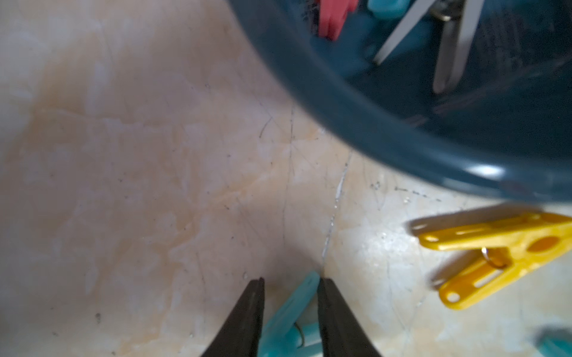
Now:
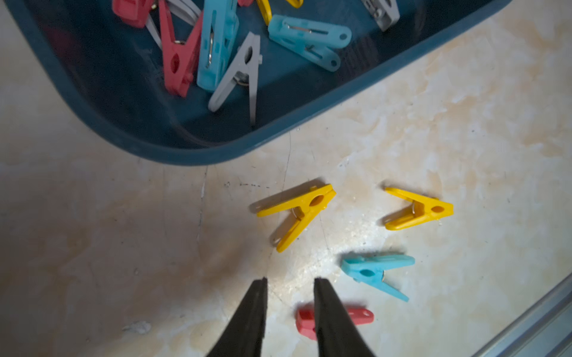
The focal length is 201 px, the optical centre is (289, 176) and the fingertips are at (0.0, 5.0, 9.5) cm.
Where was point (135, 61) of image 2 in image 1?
out of view
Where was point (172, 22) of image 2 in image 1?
out of view
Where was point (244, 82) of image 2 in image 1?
[448, 10]
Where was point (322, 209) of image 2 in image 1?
[547, 260]
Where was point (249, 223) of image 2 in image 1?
[399, 248]
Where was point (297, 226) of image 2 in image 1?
[494, 279]
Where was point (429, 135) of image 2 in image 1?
out of view
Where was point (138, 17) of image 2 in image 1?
out of view
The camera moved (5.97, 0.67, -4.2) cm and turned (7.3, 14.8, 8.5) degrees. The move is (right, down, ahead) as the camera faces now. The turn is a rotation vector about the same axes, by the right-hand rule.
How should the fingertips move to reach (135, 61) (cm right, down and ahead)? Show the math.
In image 1: out of view, so can't triangulate
Estimated depth: about 12.6 cm
Right of the camera: about -9.7 cm
Down from the camera: about -6.8 cm
Offset = (right, down, depth) - fingertips = (-9.7, -6.8, 12.6) - (0.0, 5.0, 9.5) = (-9.7, -11.8, 3.1) cm
Is that point where the fingertips would close? no
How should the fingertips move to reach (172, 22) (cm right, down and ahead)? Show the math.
In image 1: out of view, so can't triangulate
Estimated depth: about 13.2 cm
Right of the camera: about -7.7 cm
Down from the camera: about -9.5 cm
Offset = (right, down, depth) - fingertips = (-7.7, -9.5, 13.2) - (0.0, 5.0, 9.5) = (-7.7, -14.5, 3.7) cm
Is that point where the fingertips would close? no
